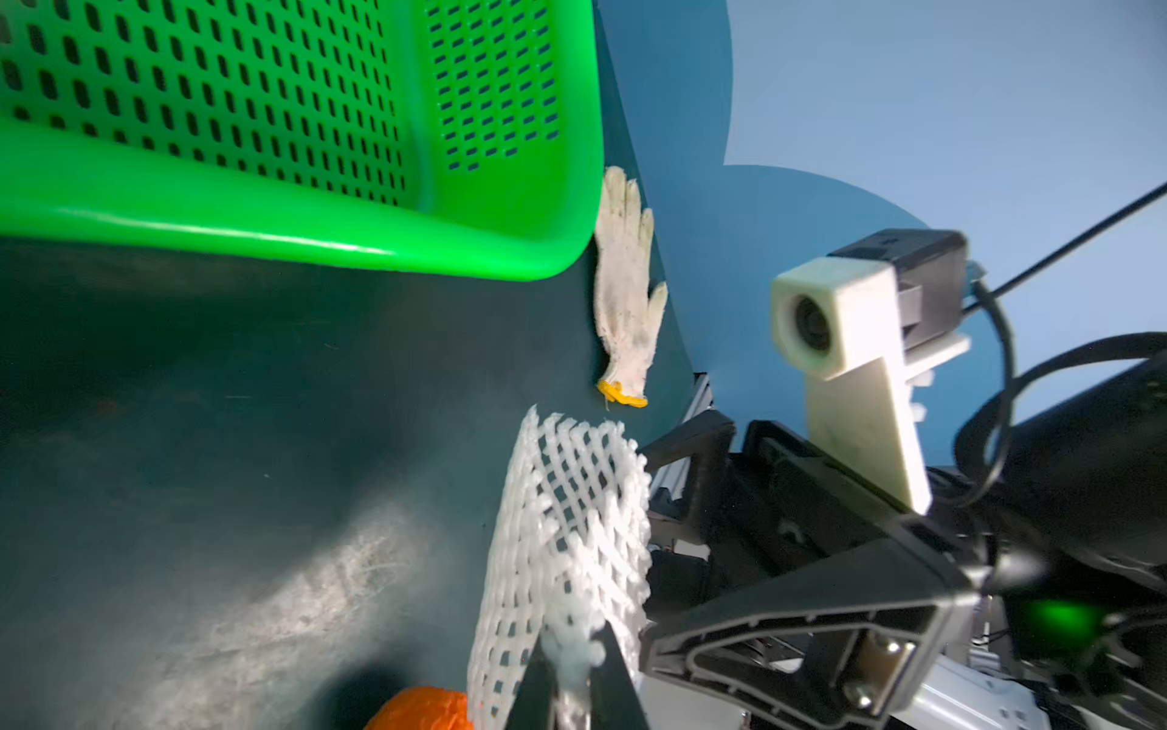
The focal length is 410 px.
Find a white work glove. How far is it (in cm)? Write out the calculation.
Pixel: (629, 312)
Edge pixels: (628, 404), (632, 180)
Size in pixels = sqrt((632 - 628)^2 + (404 - 180)^2) = 224 px
Actual size ≈ 21.0 cm
Depth = focal length * actual size / size in pixels = 410 * 21.0 / 224 = 38.4 cm
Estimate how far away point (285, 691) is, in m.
0.168
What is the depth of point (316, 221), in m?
0.095
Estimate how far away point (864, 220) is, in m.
0.417
